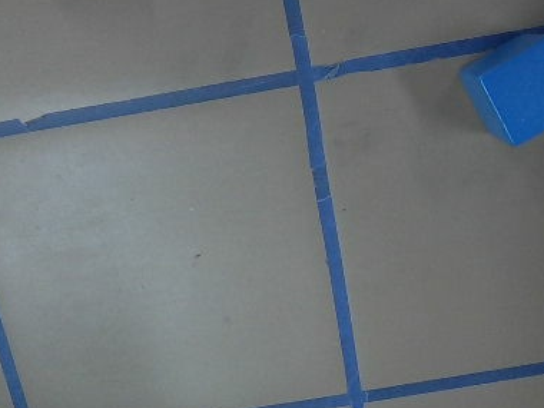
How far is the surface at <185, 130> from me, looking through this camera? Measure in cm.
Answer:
44.3 cm
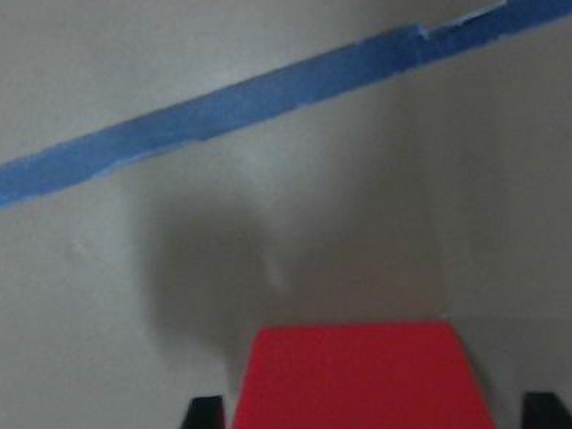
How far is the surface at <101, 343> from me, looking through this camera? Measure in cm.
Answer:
17.3 cm
